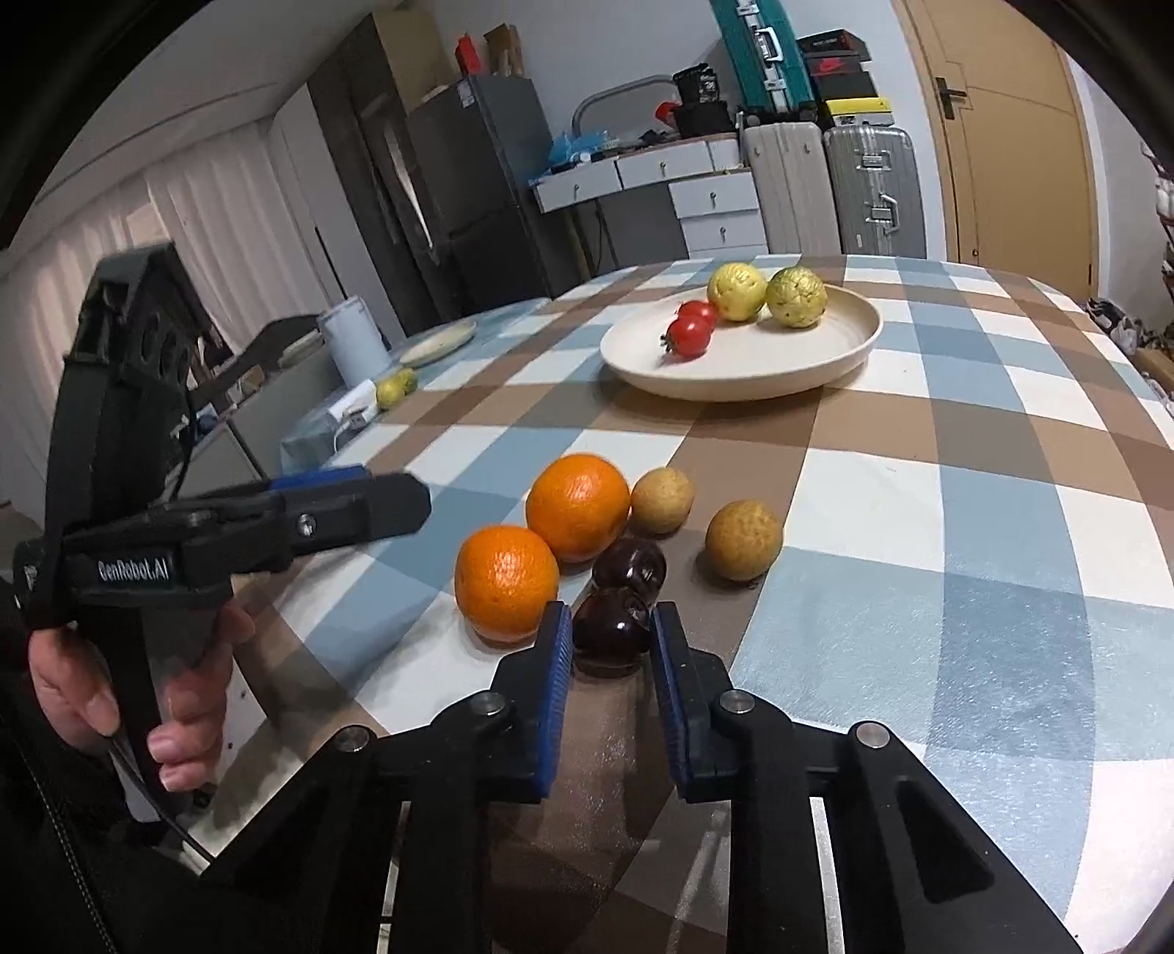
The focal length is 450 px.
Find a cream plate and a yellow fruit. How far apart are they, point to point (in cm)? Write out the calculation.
Cream plate: at (760, 359), depth ≈ 24.8 cm
Yellow fruit: at (662, 494), depth ≈ 15.5 cm
Difference in the image plane ≈ 11.1 cm
Depth difference = 24.8 − 15.5 = 9.3 cm
Straight-line distance = √(difference in the image plane² + depth difference²) = √(11.1² + 9.3²) = 14.5 cm
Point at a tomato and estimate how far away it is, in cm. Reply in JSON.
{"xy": [687, 339], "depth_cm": 25.7}
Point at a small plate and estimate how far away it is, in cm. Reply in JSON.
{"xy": [430, 352], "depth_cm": 79.1}
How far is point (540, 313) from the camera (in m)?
0.498
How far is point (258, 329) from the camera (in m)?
2.102
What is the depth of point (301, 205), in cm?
195.5
